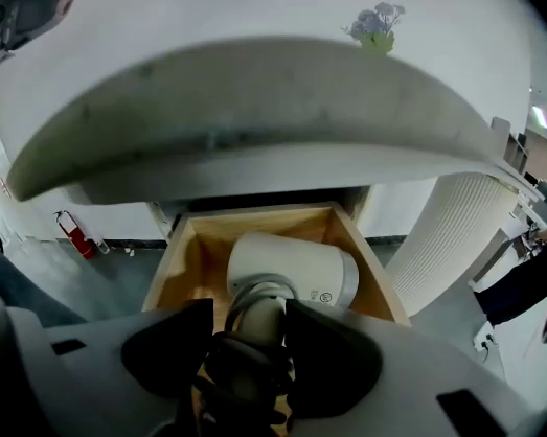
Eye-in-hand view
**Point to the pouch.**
not in frame

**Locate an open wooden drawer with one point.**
<180, 257>

